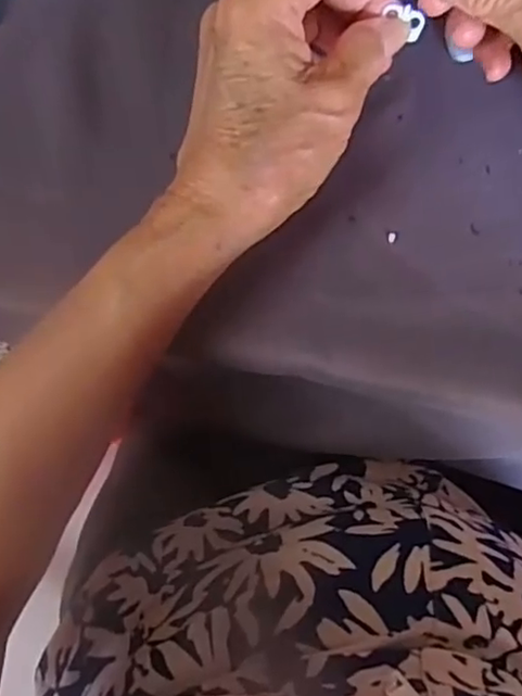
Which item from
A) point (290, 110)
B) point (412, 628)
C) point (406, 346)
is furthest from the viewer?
point (406, 346)

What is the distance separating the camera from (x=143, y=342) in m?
0.262

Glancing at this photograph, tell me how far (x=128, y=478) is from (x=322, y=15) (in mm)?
274

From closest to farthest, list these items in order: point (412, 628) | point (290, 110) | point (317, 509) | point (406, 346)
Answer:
1. point (290, 110)
2. point (412, 628)
3. point (406, 346)
4. point (317, 509)

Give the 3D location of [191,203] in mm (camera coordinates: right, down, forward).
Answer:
(-25, -53, 249)

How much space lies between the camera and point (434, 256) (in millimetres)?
308

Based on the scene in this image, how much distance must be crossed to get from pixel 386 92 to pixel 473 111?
41mm

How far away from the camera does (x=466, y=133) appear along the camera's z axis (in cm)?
31.4

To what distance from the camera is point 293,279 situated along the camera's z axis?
1.007ft

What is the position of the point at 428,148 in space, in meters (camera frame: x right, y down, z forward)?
(0.077, -0.092, 0.312)

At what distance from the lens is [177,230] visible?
0.248 meters

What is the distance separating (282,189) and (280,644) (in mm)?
184

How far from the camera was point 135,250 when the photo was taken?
0.817 ft

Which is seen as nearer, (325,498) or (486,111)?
(486,111)

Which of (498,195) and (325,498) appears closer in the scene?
(498,195)

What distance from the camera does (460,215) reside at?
1.017 feet

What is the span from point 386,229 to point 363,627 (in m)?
0.173

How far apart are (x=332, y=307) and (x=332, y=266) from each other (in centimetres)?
1.9

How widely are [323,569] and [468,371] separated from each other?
0.112 m

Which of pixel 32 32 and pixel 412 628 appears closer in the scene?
pixel 412 628

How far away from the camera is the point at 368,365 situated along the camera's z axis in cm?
30.9

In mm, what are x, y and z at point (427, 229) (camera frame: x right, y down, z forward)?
(76, -54, 308)

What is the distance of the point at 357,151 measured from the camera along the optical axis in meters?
0.312
